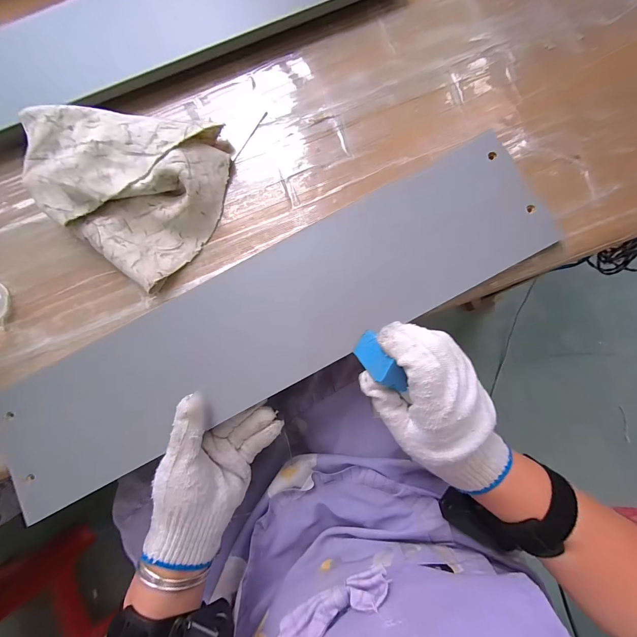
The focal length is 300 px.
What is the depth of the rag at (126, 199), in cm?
31.4
